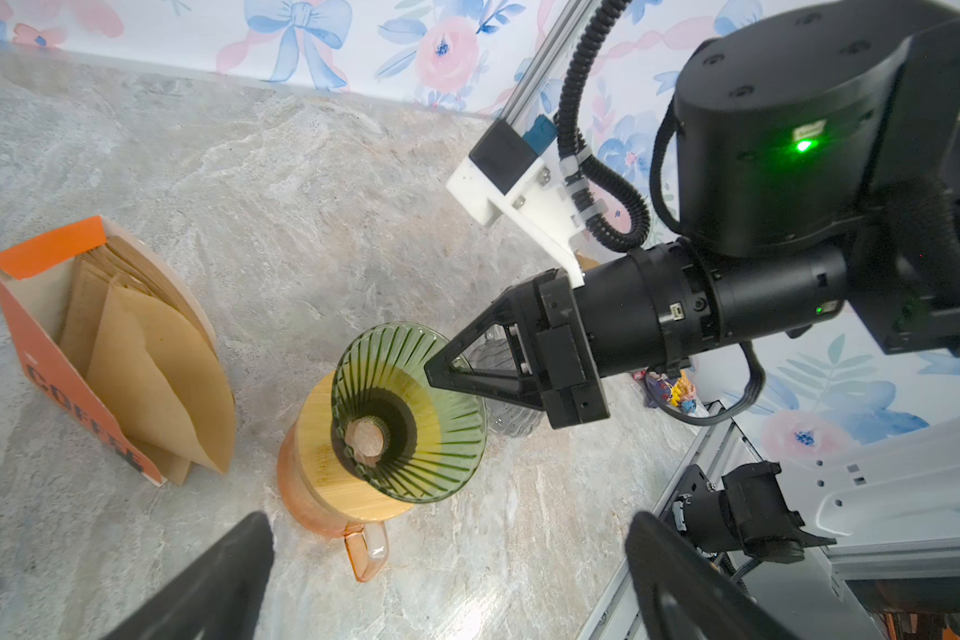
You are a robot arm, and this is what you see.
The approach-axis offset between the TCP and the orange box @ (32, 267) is 0.121 m.
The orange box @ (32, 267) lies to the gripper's left.
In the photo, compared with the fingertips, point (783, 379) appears higher.
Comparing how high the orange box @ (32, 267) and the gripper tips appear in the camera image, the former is higher.
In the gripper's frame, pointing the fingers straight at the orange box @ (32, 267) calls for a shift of 0.214 m left and 0.025 m up.
